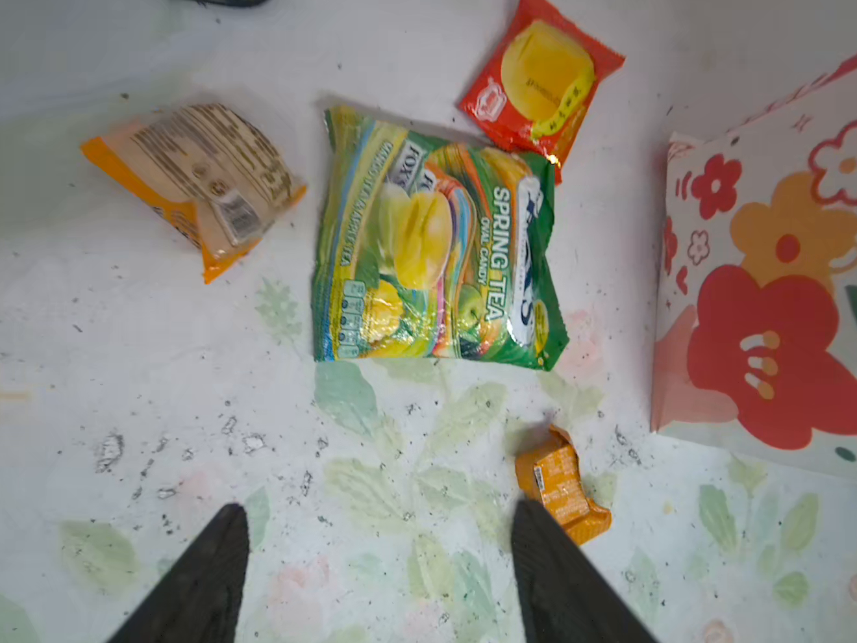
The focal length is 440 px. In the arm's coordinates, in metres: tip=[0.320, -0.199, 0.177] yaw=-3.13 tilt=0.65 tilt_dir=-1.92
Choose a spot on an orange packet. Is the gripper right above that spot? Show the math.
Orange packet: at (548, 467)
Where the gripper would land: (303, 417)
Offset right in the image ≈ 0.147 m
Offset up in the image ≈ -0.032 m
Image right, in the arm's axes = (cos(yaw), sin(yaw)) = (cos(-3.13), sin(-3.13)) = (-1.000, -0.012)
Image up, in the arm's axes = (-sin(yaw), cos(yaw)) = (0.012, -1.000)
Move = offset right × image right + offset up × image up = 0.147 × (-1.000, -0.012) + (-0.032) × (0.012, -1.000) = (-0.147, 0.030) m
Goal = tip + move = (0.320, -0.199) + (-0.147, 0.030) = (0.173, -0.169) m
Length of the move = √((-0.147)² + 0.030²) = 0.150 m
Lined up (within 0.02 m)? 0.150 ≥ 0.02, so no
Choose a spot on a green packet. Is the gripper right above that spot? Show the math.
Green packet: at (431, 280)
Where the gripper would land: (303, 417)
Offset right in the image ≈ 0.065 m
Offset up in the image ≈ 0.071 m
Image right, in the arm's axes = (cos(yaw), sin(yaw)) = (cos(-3.13), sin(-3.13)) = (-1.000, -0.012)
Image up, in the arm's axes = (-sin(yaw), cos(yaw)) = (0.012, -1.000)
Move = offset right × image right + offset up × image up = 0.065 × (-1.000, -0.012) + 0.071 × (0.012, -1.000) = (-0.064, -0.072) m
Goal = tip + move = (0.320, -0.199) + (-0.064, -0.072) = (0.256, -0.271) m
Length of the move = √((-0.064)² + (-0.072)²) = 0.096 m
Lined up (within 0.02 m)? 0.096 ≥ 0.02, so no
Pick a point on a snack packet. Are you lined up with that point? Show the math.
Snack packet: at (531, 93)
Where the gripper would land: (303, 417)
Offset right in the image ≈ 0.139 m
Offset up in the image ≈ 0.188 m
Image right, in the arm's axes = (cos(yaw), sin(yaw)) = (cos(-3.13), sin(-3.13)) = (-1.000, -0.012)
Image up, in the arm's axes = (-sin(yaw), cos(yaw)) = (0.012, -1.000)
Move = offset right × image right + offset up × image up = 0.139 × (-1.000, -0.012) + 0.188 × (0.012, -1.000) = (-0.137, -0.190) m
Goal = tip + move = (0.320, -0.199) + (-0.137, -0.190) = (0.183, -0.389) m
Length of the move = √((-0.137)² + (-0.190)²) = 0.234 m
Lined up (within 0.02 m)? 0.234 ≥ 0.02, so no
